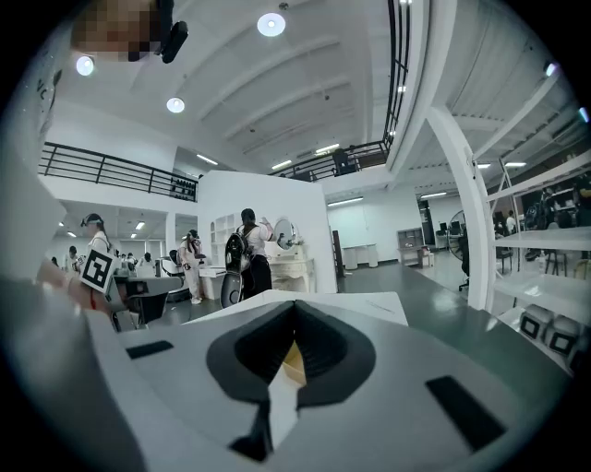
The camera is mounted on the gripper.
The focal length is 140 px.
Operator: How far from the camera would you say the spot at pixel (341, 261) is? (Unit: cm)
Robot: 355.2
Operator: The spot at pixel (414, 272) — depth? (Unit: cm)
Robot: 249.0
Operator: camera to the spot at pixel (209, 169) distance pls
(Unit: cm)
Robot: 603.9
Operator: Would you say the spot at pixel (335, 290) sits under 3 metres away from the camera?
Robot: Yes.
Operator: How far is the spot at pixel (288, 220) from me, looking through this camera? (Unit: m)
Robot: 2.563
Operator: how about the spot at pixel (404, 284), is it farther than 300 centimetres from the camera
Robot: No.
